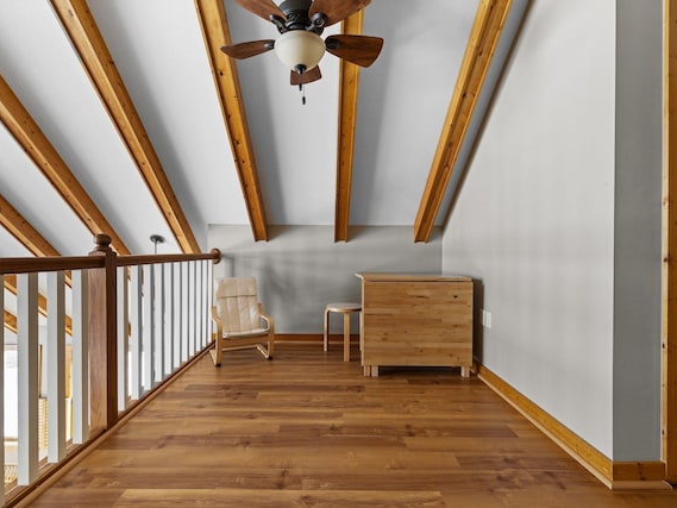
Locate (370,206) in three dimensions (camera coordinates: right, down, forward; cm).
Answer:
(33, -49, 456)

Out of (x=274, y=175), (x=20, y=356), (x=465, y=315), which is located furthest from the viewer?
(x=274, y=175)

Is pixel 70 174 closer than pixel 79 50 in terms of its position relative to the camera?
No

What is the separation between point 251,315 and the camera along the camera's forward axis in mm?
4224

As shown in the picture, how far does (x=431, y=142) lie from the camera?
148 inches

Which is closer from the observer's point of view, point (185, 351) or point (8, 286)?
point (185, 351)

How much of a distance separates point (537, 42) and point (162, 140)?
9.42ft

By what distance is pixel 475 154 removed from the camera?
3629 mm

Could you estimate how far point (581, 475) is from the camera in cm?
197

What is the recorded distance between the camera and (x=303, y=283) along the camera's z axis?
485 cm

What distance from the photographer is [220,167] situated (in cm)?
393

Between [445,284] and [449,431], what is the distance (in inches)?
50.9

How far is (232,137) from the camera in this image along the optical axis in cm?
343

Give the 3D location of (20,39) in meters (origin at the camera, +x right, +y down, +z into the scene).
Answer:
(-2.09, -1.41, 2.84)

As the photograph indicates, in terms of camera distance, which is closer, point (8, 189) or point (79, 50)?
point (79, 50)

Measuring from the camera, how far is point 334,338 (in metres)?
4.79

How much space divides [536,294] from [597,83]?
1.15 meters

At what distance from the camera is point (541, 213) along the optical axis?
248 cm

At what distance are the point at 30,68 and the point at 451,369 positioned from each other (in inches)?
153

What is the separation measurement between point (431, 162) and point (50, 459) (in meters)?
3.40

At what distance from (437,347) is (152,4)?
305cm

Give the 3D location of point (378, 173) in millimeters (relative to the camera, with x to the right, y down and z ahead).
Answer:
(376, -755, 4115)

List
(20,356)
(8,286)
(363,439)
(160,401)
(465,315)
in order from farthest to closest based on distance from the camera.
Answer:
(8,286)
(465,315)
(160,401)
(363,439)
(20,356)
